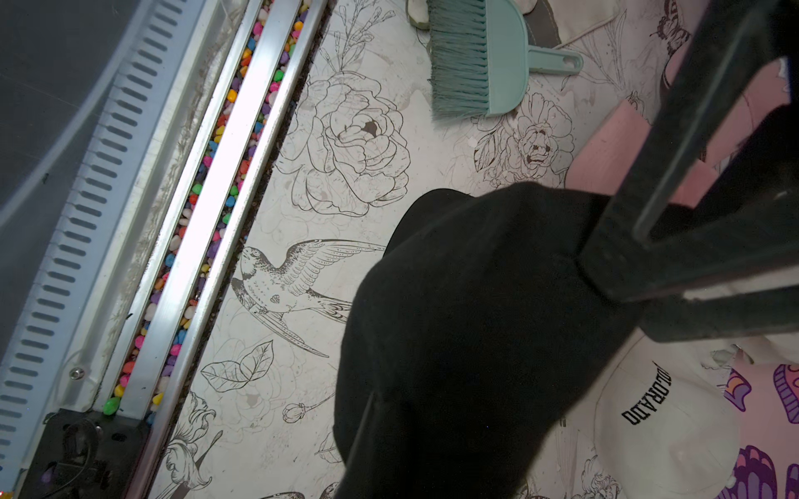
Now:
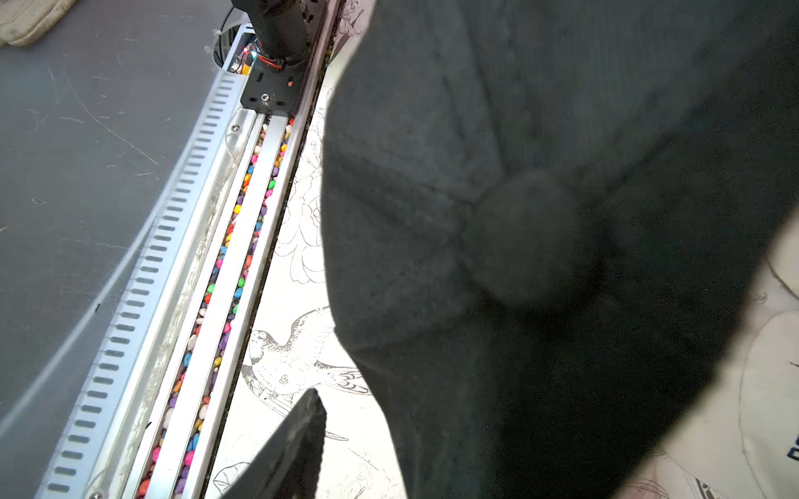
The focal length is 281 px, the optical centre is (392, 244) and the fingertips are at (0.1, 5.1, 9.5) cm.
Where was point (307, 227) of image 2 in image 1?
[315, 146]
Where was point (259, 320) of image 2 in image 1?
[253, 237]
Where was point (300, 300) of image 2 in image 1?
[299, 227]
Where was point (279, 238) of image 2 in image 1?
[281, 150]
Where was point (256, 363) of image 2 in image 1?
[247, 278]
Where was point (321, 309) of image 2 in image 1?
[320, 241]
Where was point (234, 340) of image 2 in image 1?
[224, 250]
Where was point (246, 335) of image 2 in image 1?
[236, 247]
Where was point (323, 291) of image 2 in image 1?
[326, 223]
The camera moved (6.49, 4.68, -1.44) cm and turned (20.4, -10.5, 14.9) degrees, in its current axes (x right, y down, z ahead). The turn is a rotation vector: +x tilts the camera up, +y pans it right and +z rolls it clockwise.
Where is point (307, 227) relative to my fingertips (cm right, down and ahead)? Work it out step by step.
Match in image 1: (315, 146)
Lens distortion: small
Corrected for the turn = (315, 146) rotated by (-20.4, 10.5, -14.9) degrees = (362, 265)
Shift in x = 362 - 307 = 55 px
Pixels from centre = 362 - 392 = -30 px
Depth = (focal length · move right - pixels from centre · move ahead) / shift = (281 · 6.49 - (-30) · (-1.44)) / 55 = (1823.69 - 43.2) / 55 = 1780.49 / 55 = 32.4 cm
Right of the camera = (x - centre x) · depth / focal length = (307 - 392) · 32.4 / 281 = -9.8 cm
Down from the camera = (y - centre y) · depth / focal length = (227 - 244) · 32.4 / 281 = -2.0 cm
From the fingertips = (right, down, depth) - fingertips = (-9.8, -2.0, 32.4) - (0.1, 5.1, 9.5) = (-9.9, -7.1, 22.9) cm
Is that point where the fingertips would close? no
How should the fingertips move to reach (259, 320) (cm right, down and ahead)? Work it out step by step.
Match in image 1: (253, 237)
Lens distortion: small
Corrected for the turn = (253, 237) rotated by (-20.4, 10.5, -14.9) degrees = (320, 367)
Shift in x = 320 - 259 = 61 px
Pixels from centre = 320 - 392 = -72 px
Depth = (focal length · move right - pixels from centre · move ahead) / shift = (281 · 6.49 - (-72) · (-1.44)) / 61 = (1823.69 - 103.68) / 61 = 1720.01 / 61 = 28.2 cm
Right of the camera ≈ -13.3 cm
Down from the camera ≈ 7.1 cm
From the fingertips = (right, down, depth) - fingertips = (-13.3, 7.1, 28.2) - (0.1, 5.1, 9.5) = (-13.4, 2.0, 18.7) cm
Is that point where the fingertips would close? no
